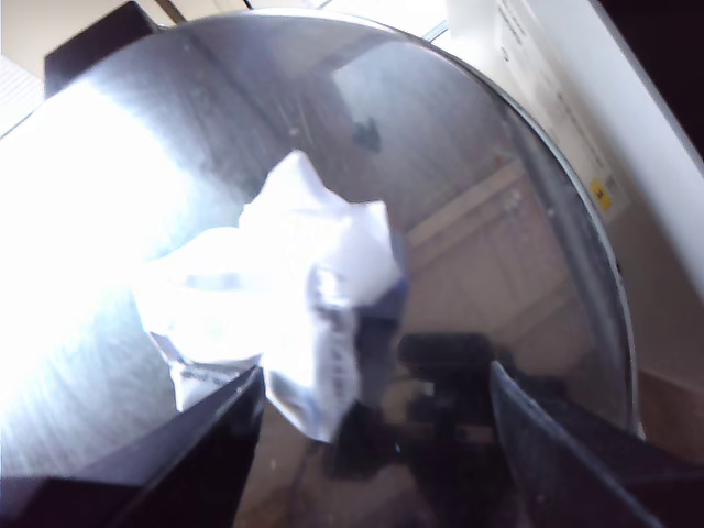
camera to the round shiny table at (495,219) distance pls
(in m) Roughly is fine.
0.17
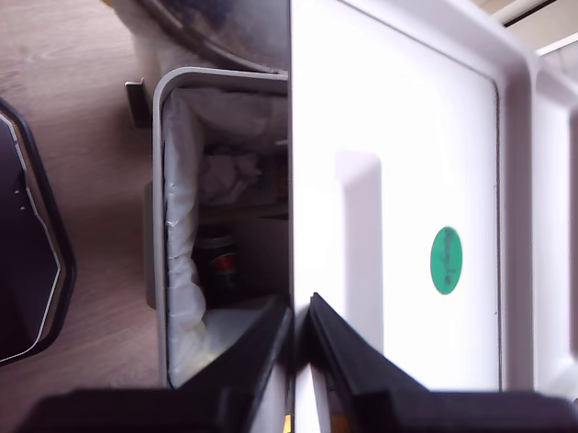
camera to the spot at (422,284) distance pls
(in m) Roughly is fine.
0.19
